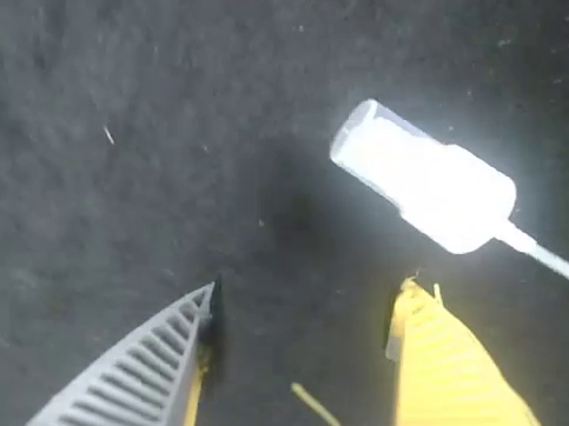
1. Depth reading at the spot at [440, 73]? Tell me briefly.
Looks like 128 millimeters.
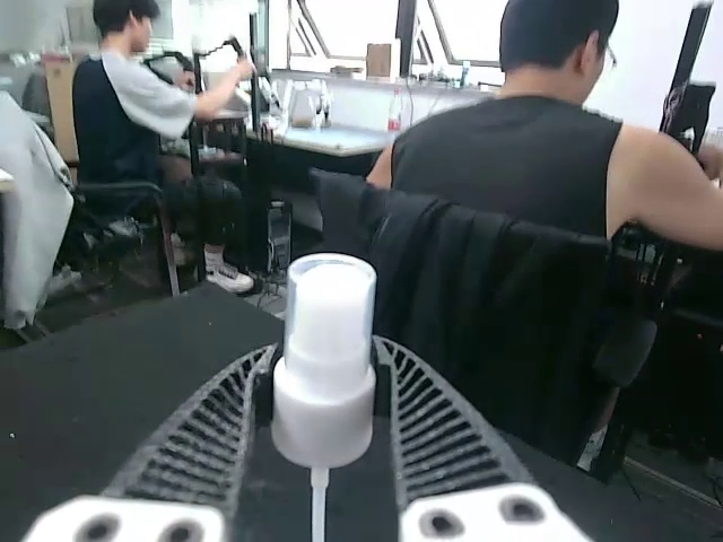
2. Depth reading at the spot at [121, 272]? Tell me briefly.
Looks like 2099 millimeters.
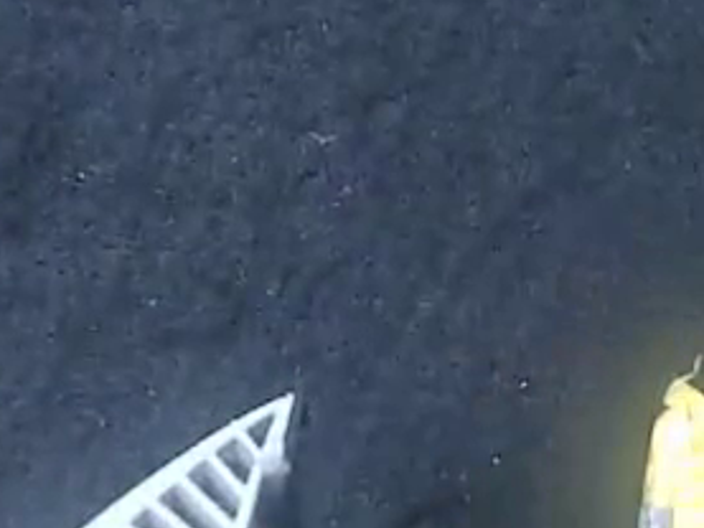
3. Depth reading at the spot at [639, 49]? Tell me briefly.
Looks like 203 millimeters.
